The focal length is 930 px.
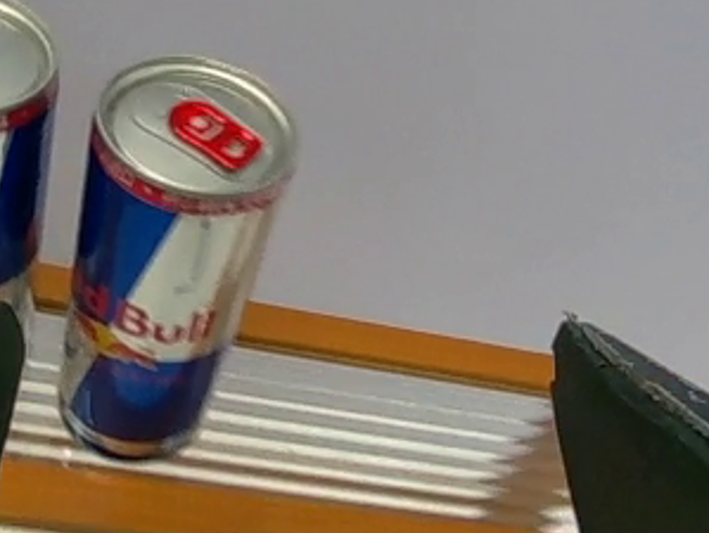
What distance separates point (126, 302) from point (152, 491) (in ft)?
0.277

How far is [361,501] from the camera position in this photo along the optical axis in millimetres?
326

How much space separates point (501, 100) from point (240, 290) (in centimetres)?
26.8

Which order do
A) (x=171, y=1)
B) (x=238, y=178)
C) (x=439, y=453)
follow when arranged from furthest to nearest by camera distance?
(x=171, y=1)
(x=439, y=453)
(x=238, y=178)

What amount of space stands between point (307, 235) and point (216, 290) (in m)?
0.302

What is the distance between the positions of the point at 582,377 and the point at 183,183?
0.383 feet

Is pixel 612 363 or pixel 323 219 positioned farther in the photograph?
pixel 323 219

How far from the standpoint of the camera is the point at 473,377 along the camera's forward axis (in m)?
0.381

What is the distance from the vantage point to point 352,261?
567 mm

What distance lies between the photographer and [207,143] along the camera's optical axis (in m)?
0.229

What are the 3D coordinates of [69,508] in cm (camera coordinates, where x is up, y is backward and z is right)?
(-7.6, -29.0, -8.9)

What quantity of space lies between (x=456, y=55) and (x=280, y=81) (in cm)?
8.9

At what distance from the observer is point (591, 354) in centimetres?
13.2

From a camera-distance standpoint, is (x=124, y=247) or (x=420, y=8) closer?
(x=124, y=247)

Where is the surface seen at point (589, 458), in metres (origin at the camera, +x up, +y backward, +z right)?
(-0.027, -0.133, 0.033)

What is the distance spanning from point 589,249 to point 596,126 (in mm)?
96

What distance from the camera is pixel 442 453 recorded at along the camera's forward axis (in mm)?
354

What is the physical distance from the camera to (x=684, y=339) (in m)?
0.637

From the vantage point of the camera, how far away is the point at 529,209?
54.1cm

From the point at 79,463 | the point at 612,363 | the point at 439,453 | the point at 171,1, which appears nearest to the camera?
the point at 612,363

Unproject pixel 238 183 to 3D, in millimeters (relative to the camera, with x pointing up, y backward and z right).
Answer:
(20, -224, -28)

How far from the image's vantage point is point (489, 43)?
0.457 m
